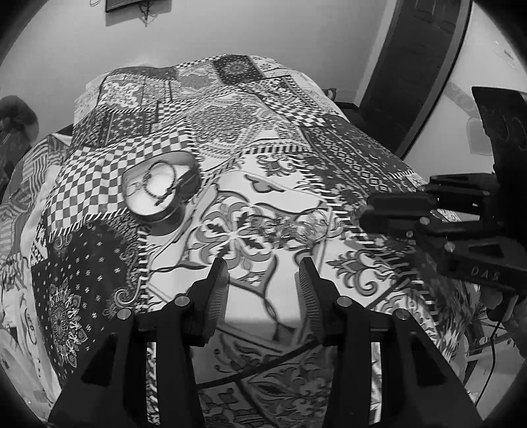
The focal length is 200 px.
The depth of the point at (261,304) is 11.8 cm.
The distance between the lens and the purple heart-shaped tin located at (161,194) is 19.0 cm.
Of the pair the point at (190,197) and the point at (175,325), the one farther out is the point at (190,197).
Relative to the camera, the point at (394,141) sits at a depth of 151.3 cm.
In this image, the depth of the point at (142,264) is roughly 17.0 cm.
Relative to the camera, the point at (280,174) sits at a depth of 22.1 cm.
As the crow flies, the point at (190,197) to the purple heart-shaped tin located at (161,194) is 3.9 cm.
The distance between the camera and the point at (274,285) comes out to 13.0 cm.
